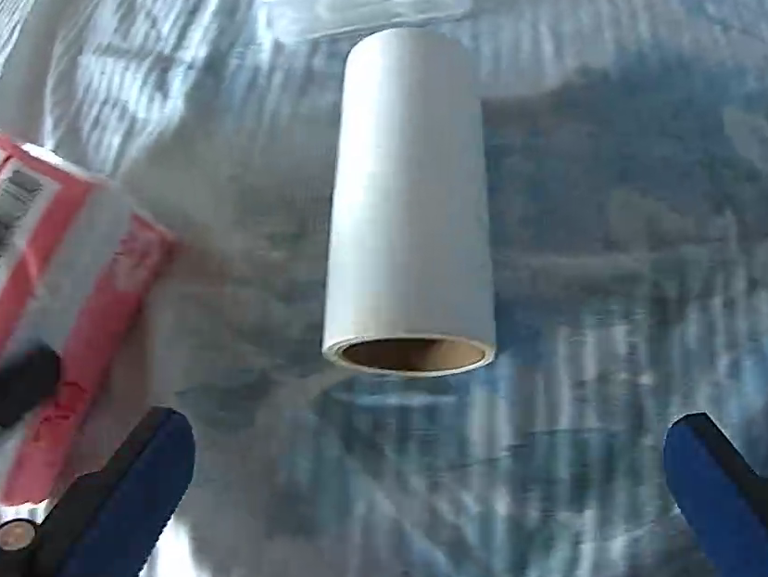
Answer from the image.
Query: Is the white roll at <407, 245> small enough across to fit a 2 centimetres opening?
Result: No.
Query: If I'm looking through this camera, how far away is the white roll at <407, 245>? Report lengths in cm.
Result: 14 centimetres.
